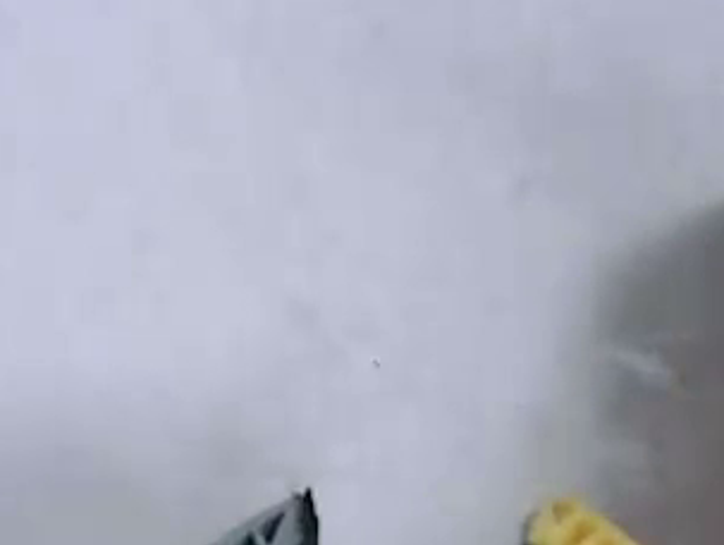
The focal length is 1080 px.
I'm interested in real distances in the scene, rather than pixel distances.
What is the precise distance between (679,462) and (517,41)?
9.0 cm

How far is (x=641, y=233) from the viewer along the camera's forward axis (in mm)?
202

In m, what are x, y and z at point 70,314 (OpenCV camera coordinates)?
(-0.052, 0.008, 0.194)

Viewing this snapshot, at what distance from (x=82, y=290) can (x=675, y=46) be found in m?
0.125

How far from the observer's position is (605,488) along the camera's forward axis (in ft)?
0.595

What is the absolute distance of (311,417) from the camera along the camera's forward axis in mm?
187

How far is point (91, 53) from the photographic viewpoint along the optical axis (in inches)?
8.52

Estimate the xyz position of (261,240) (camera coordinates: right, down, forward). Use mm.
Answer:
(-18, -6, 201)

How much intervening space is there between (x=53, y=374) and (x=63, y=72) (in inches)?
2.41

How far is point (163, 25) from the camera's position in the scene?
21.9 centimetres

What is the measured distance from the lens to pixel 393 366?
19.1 cm

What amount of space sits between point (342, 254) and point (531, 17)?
0.065 metres

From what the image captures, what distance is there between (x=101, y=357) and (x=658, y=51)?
0.124 metres

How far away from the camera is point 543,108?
21.3 centimetres

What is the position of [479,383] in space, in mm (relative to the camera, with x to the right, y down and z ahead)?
(21, 20, 189)

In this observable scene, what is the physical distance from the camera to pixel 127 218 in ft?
0.663

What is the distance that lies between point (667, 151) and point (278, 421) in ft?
0.301

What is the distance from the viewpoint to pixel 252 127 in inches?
8.29

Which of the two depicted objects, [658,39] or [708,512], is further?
[658,39]
